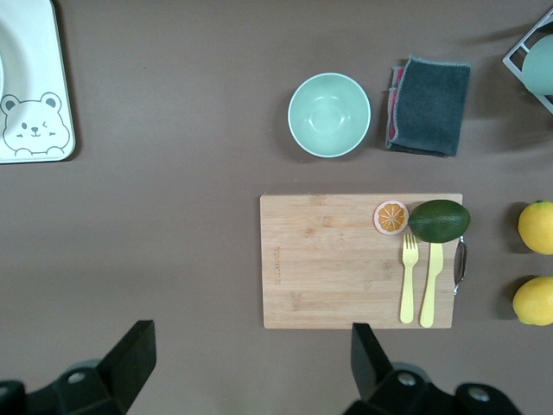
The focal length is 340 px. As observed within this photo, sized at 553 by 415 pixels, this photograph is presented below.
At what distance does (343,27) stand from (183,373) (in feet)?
2.198

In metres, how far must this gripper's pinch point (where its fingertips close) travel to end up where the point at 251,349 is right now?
0.498

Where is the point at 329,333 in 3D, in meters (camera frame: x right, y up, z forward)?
(0.092, -0.226, 0.605)

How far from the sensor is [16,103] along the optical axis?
1.811 ft

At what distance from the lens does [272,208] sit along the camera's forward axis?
55.7cm

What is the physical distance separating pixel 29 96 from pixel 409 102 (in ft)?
2.021

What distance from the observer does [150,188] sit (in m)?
0.573

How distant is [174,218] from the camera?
0.580m

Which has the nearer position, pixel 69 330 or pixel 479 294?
pixel 479 294

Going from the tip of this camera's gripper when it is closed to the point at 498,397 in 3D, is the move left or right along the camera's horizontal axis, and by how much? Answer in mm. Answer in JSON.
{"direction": "right", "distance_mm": 73}

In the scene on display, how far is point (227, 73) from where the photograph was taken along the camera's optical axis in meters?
0.534

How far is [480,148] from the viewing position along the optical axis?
1.762 ft

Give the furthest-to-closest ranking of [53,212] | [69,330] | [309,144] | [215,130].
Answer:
[69,330]
[53,212]
[215,130]
[309,144]

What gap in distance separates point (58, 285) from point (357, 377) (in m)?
0.651

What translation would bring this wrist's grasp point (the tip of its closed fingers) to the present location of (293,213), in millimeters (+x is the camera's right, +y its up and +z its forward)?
(35, 53, 392)

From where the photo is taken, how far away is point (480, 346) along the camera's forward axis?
1.960ft

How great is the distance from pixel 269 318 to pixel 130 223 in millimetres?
296

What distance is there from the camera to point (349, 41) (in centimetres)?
51.8

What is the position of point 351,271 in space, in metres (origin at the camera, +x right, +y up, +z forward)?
(0.123, -0.106, 0.569)

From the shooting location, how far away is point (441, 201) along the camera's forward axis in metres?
0.501

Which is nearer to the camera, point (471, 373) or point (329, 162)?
point (329, 162)

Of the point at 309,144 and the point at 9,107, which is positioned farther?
the point at 9,107

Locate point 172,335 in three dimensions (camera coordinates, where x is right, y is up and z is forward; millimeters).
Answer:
(-198, -237, 620)

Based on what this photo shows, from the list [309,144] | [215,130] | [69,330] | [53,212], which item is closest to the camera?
[309,144]

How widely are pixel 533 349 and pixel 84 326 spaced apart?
2.706 feet

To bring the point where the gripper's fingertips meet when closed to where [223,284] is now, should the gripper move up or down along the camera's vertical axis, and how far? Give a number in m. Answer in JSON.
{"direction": "down", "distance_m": 0.074}

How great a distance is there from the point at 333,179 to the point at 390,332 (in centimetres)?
29.5
